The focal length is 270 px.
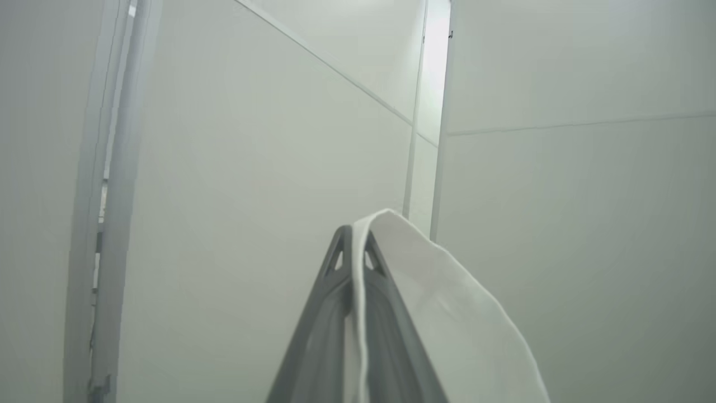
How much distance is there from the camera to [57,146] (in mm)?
365

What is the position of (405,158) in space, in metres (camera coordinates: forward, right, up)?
(1.052, 0.188, 0.210)

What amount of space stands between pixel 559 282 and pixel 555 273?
0.082 ft

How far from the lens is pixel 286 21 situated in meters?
0.630

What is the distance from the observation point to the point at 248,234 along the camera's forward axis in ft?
2.079

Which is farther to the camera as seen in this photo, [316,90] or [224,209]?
[316,90]

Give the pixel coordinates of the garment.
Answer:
(447, 313)

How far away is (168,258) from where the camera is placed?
500 mm

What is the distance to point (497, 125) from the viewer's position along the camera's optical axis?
837 mm

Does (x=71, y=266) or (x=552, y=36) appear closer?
(x=71, y=266)

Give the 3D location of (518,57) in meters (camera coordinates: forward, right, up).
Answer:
(0.817, 0.494, 0.474)

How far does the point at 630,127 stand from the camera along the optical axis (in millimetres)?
651

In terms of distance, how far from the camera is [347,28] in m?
0.768

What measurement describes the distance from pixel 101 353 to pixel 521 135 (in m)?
1.086

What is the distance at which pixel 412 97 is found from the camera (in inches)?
40.61

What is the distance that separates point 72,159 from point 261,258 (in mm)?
388

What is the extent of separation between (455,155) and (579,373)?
0.683 m

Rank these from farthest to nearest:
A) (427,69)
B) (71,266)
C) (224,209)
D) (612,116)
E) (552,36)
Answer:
(427,69) > (552,36) > (612,116) > (224,209) > (71,266)
